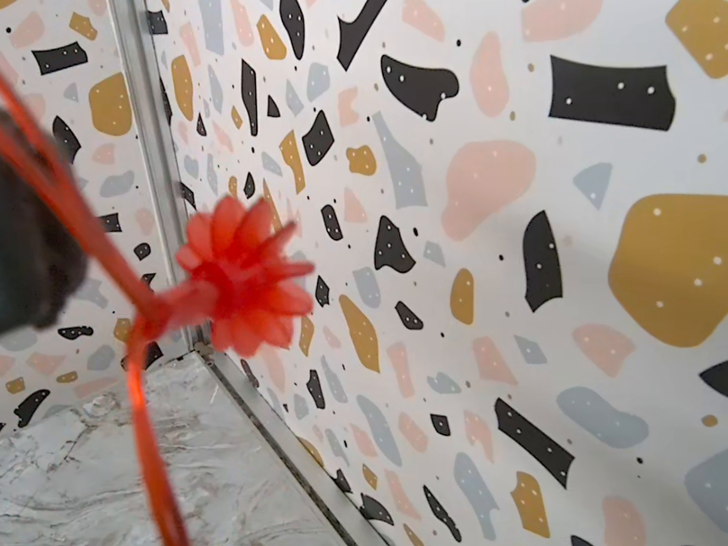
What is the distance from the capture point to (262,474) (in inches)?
22.52

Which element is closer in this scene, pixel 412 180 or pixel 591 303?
pixel 591 303

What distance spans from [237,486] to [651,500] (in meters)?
0.389

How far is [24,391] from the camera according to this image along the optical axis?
0.684m

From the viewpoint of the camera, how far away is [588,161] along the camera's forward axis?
0.261 metres

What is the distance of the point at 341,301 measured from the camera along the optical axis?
1.528 ft

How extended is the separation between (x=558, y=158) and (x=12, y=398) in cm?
70.3

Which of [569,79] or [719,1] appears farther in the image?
[569,79]

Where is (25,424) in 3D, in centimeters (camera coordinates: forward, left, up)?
(69.5, 44.7, -18.6)

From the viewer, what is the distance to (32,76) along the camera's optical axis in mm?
579

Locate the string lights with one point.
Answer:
(242, 287)

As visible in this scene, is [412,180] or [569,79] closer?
[569,79]

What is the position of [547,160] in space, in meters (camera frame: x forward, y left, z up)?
(0.276, -0.082, 0.048)

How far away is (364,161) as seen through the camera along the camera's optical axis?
0.385 meters

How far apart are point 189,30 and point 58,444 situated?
1.450ft

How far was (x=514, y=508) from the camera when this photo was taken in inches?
14.73

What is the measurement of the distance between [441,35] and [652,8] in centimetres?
10.5

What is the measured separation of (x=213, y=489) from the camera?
1.821 ft
